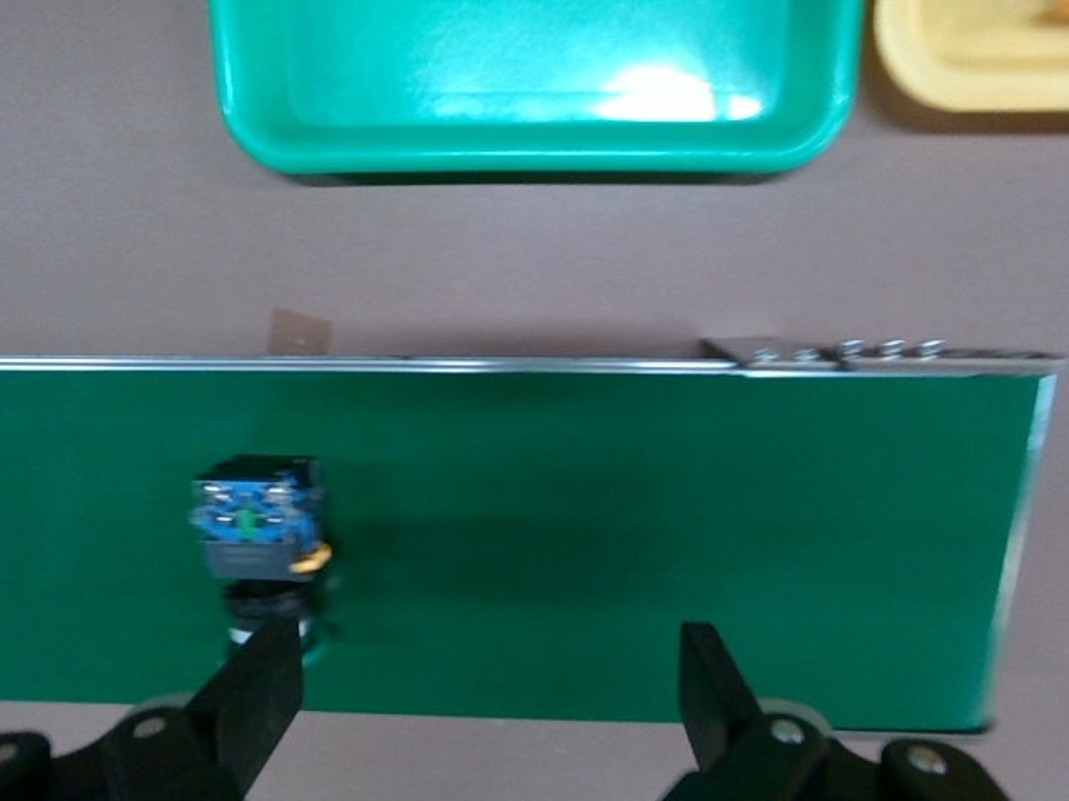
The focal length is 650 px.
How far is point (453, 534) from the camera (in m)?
0.25
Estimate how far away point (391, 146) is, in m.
0.27
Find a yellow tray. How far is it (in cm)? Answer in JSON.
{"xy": [956, 54], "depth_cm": 26.2}
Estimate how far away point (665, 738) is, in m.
0.35
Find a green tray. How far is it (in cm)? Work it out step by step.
Position in the image: (331, 84)
Endpoints: (217, 86), (852, 86)
Size in pixels = 852 − 217 = 635 px
Physical size ≈ 25.1 cm
Distance from the camera = focal length × physical size / size in pixels = 650 × 25.1 / 635 = 25.7 cm
